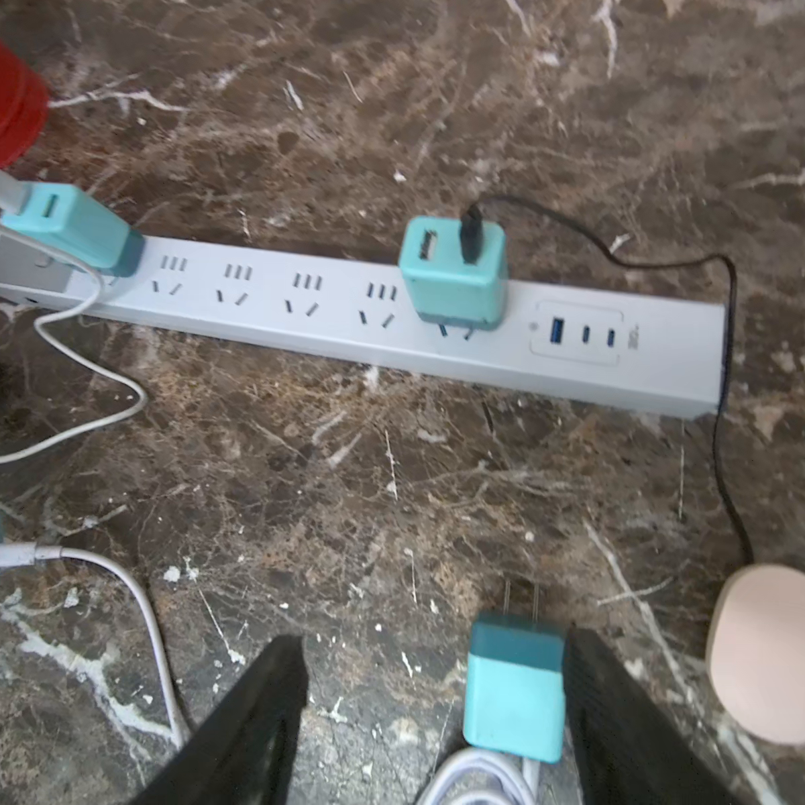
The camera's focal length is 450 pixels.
Prompt: Turn this picture upside down. Is the grey power strip then on the left or right of the teal charger plug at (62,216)?
Response: left

Prompt: If you rotated this photo by 180 degrees, would the teal charger plug be the lower of the two, compared with the grey power strip?
Response: yes

Prompt: Scanning this photo from top to bottom, which do you reach first, the teal charger plug or the grey power strip?
Response: the teal charger plug

Prompt: To reach the teal charger plug starting at the grey power strip, which would be the wrong way to move in the image, right or left?
Response: right

